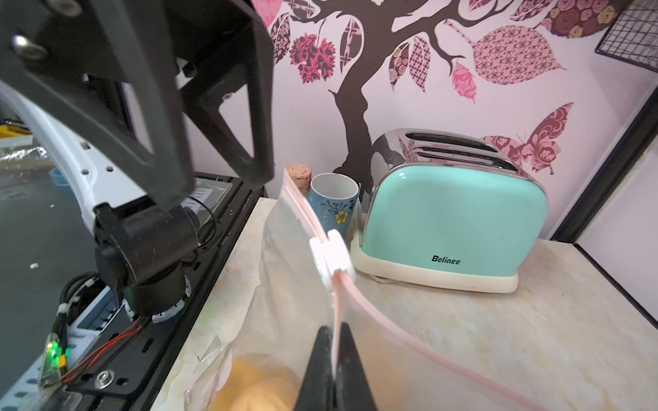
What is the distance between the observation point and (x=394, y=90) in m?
0.490

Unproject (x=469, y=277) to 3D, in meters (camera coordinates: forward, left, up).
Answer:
(0.406, -0.219, -0.103)

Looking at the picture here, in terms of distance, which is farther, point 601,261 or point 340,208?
point 601,261

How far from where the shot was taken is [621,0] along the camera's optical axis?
38.5cm

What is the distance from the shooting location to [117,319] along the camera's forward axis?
12.72 inches

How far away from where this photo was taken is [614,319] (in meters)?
0.421

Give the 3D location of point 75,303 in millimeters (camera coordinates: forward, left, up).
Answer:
(330, 308, -110)

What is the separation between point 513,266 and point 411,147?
23.3cm

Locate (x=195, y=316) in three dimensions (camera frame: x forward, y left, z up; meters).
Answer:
(0.345, 0.171, -0.132)

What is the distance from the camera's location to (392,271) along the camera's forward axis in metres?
0.408

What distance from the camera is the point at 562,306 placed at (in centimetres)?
42.8

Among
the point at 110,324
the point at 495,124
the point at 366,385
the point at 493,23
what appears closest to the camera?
the point at 366,385

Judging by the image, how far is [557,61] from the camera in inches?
17.29

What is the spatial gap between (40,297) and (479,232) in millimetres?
577

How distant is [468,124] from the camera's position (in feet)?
1.672

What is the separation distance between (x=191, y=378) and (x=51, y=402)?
117 mm

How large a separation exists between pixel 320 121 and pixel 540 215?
0.399 metres

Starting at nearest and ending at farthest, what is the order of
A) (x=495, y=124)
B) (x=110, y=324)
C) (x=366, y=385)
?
(x=366, y=385) < (x=110, y=324) < (x=495, y=124)

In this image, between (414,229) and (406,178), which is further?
(414,229)

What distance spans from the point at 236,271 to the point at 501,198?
15.41 inches

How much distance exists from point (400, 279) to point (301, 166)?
24.1 cm

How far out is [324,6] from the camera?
1.411ft

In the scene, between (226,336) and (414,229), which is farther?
(414,229)
